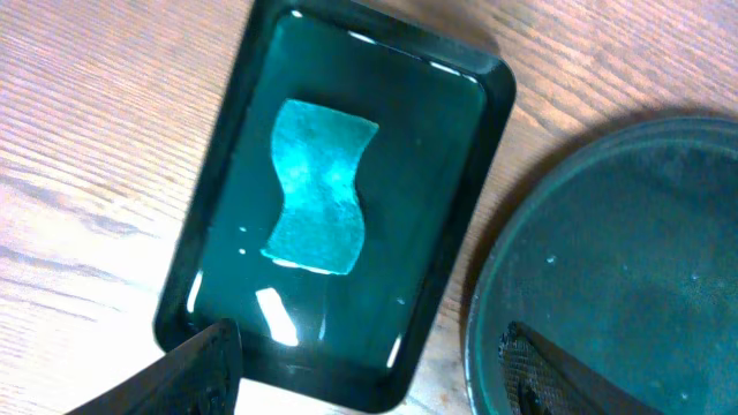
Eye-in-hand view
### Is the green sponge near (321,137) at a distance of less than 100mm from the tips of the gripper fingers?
No.

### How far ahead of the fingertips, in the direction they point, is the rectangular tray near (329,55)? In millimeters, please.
Close to 234mm.

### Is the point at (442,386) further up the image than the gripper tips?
No.

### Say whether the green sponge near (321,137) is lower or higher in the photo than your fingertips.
The green sponge near (321,137) is higher in the photo.

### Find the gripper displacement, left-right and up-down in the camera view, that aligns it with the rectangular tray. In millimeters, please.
Translate 32mm left and 51mm up.

